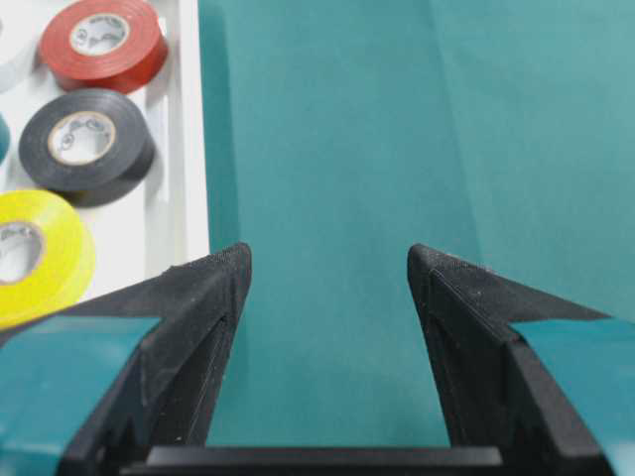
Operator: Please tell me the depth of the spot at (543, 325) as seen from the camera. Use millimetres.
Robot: 100
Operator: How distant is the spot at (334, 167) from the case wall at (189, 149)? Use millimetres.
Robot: 86
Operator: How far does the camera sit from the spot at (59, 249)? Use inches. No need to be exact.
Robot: 13
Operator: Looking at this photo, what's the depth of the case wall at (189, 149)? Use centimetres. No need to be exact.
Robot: 32
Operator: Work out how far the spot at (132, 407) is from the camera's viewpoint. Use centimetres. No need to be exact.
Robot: 9
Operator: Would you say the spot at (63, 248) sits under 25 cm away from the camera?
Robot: nope
